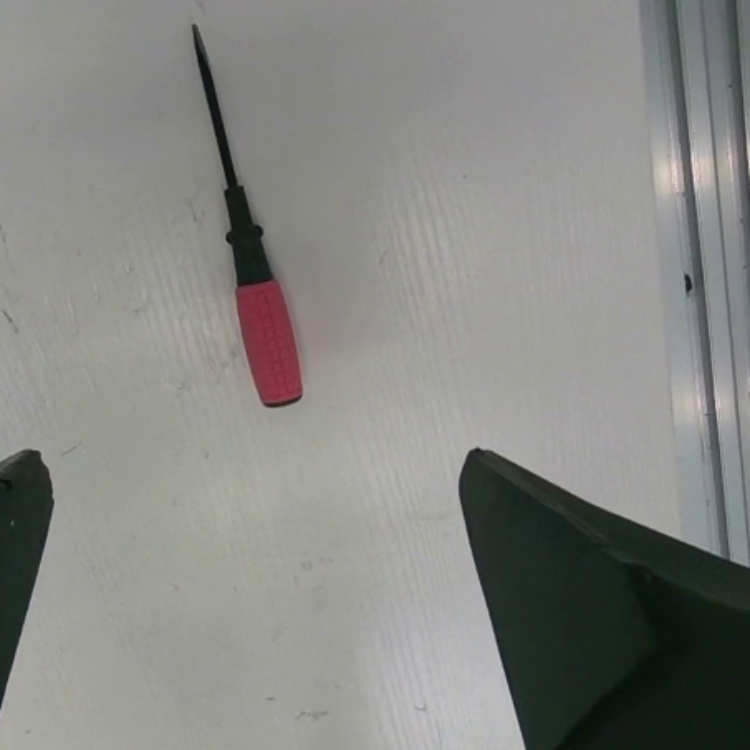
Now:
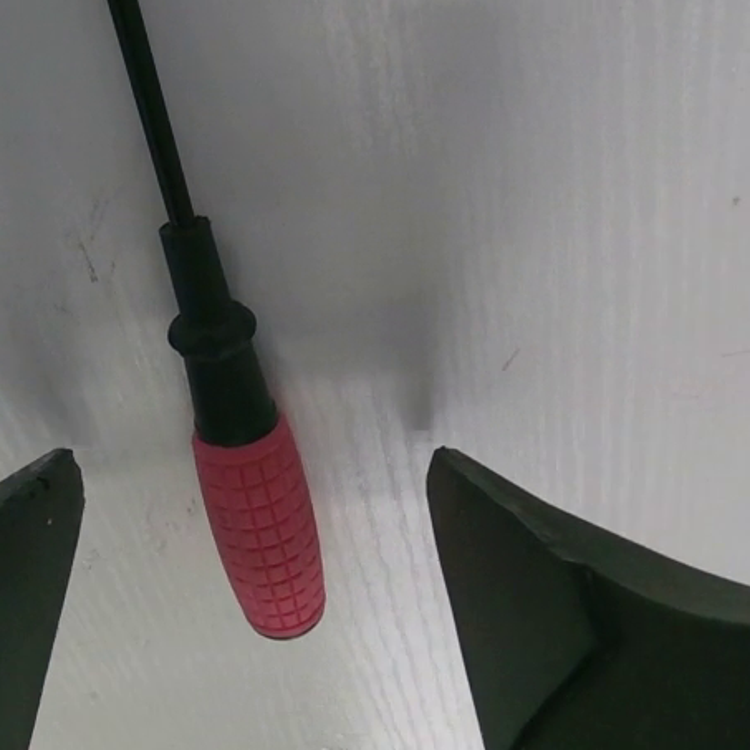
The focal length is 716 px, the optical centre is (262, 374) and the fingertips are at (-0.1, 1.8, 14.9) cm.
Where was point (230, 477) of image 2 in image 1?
[252, 299]
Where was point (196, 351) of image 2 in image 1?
[237, 241]
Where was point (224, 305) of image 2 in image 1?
[249, 226]
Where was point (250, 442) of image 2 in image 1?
[262, 282]
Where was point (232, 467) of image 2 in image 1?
[253, 293]
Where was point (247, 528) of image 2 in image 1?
[260, 329]
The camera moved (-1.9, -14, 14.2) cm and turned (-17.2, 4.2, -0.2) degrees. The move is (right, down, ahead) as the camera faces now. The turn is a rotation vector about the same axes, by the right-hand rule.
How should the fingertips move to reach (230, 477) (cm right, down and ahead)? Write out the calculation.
In image 1: (252, 299)
Lens distortion: small
Corrected for the turn = (252, 299) rotated by (17.2, -4.2, 0.2) degrees = (197, 66)
Parallax in y = 66 − 477 = -411 px
Pixels from centre = 66 − 374 = -308 px
Depth = (focal length × move down − pixels from centre × move ahead) ÷ parallax = (716 × (-14) − (-308) × 14.2) ÷ (-411) = (-10024 − (-4373.6)) ÷ (-411) = -5650.4 ÷ (-411) = 13.7 cm
Right of the camera = (x − centre x) × depth ÷ focal length = (230 − 262) × 13.7 ÷ 716 = -0.6 cm
Down from the camera = (y − centre y) × depth ÷ focal length = (477 − 374) × 13.7 ÷ 716 = 2.0 cm
Offset = (right, down, depth) − fingertips = (-0.6, 2.0, 13.7) − (-0.1, 1.8, 14.9) = (-0.5, 0.2, -1.2) cm
Would the fingertips close on that exact spot? yes
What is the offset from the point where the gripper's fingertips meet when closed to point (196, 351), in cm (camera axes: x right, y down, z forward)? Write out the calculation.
In image 1: (237, 241)
Lens distortion: small
Corrected for the turn = (237, 241) rotated by (17.2, -4.2, 0.2) degrees = (179, -4)
Parallax in y = -4 − 351 = -355 px
Pixels from centre = -4 − 374 = -378 px
Depth = (focal length × move down − pixels from centre × move ahead) ÷ parallax = (716 × (-14) − (-378) × 14.2) ÷ (-355) = (-10024 − (-5367.6)) ÷ (-355) = -4656.4 ÷ (-355) = 13.1 cm
Right of the camera = (x − centre x) × depth ÷ focal length = (196 − 262) × 13.1 ÷ 716 = -1.2 cm
Down from the camera = (y − centre y) × depth ÷ focal length = (351 − 374) × 13.1 ÷ 716 = -0.4 cm
Offset = (right, down, depth) − fingertips = (-1.2, -0.4, 13.1) − (-0.1, 1.8, 14.9) = (-1.1, -2.2, -1.8) cm
Would the fingertips close on that exact spot? no
